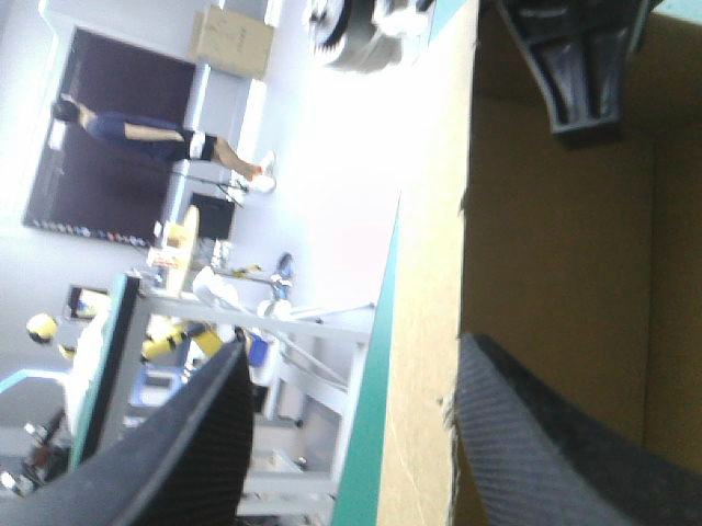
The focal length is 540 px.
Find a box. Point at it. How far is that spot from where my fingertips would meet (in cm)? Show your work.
Where the fingertips would meet: at (354, 378), depth: about 12.0 cm
Box: at (233, 41), depth: about 592.2 cm
Forward = object depth - fingertip depth = 592.2 - 12.0 = 580.2 cm
Right of the fingertips: about -123.6 cm
Down from the fingertips: about -215.5 cm
Total distance = sqrt(forward^2 + right^2 + down^2) = sqrt(580.2^2 + (-123.6)^2 + (-215.5)^2) = 631.1 cm
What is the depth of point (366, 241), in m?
2.72
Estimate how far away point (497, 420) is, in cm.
9.2
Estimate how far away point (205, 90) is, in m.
6.01
